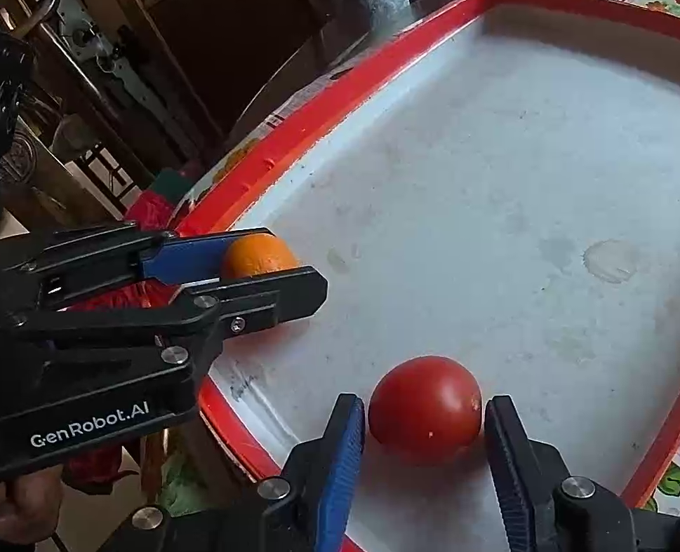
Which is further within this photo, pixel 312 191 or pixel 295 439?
pixel 312 191

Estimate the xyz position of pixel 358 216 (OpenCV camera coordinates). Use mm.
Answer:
(7, -25, 181)

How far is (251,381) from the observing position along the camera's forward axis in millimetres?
157

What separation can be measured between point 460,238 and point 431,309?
3.1 cm

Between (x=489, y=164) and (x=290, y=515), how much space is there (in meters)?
0.153

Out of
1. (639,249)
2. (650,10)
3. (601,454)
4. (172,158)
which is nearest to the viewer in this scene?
(601,454)

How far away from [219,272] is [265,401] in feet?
0.172

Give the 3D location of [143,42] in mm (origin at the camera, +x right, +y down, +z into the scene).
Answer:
(-512, -569, 880)

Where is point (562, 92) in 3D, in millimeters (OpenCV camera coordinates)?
(106, -93, 179)

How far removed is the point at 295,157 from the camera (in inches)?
8.21

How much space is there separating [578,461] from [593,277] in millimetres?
62

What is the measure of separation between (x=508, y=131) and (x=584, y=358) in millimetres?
112

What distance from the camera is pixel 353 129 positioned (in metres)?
0.214

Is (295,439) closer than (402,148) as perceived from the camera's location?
Yes

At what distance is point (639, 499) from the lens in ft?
0.232

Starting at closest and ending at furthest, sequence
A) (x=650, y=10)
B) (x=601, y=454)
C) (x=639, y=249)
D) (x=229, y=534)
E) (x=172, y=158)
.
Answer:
(x=229, y=534) → (x=601, y=454) → (x=639, y=249) → (x=650, y=10) → (x=172, y=158)

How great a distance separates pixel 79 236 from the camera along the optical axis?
0.152 metres

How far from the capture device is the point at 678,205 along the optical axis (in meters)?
0.125

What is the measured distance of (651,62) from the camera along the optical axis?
0.168 meters

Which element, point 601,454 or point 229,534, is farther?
point 601,454

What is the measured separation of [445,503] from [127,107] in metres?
1.109

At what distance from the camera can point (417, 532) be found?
106 mm

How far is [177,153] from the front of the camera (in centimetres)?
107.7
